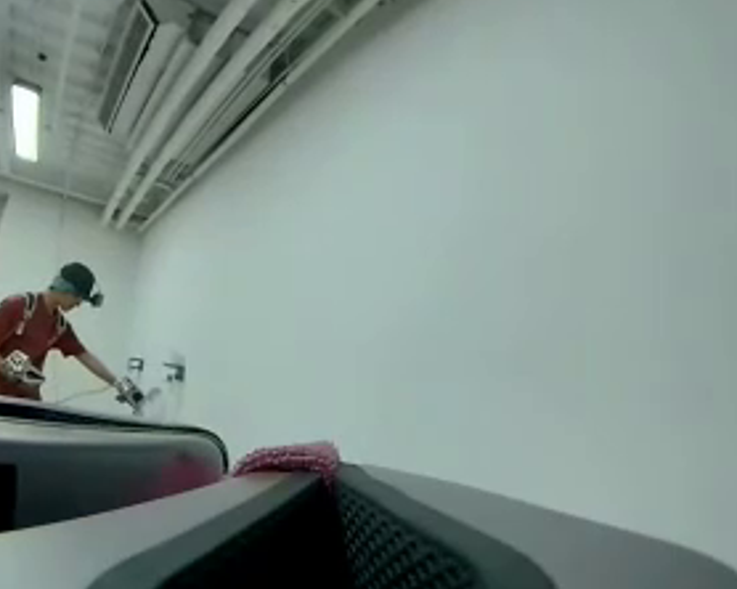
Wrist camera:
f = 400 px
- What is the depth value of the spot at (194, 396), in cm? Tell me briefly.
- The distance from the camera to the spot at (194, 396) is 217.9 cm.
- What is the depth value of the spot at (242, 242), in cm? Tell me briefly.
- The distance from the camera to the spot at (242, 242) is 206.0 cm.
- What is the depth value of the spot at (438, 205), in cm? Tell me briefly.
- The distance from the camera to the spot at (438, 205) is 111.4 cm.
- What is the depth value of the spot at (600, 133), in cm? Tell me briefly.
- The distance from the camera to the spot at (600, 133) is 79.4 cm.
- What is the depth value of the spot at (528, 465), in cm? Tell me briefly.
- The distance from the camera to the spot at (528, 465) is 79.9 cm.
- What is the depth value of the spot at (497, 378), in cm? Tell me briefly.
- The distance from the camera to the spot at (497, 378) is 89.7 cm.
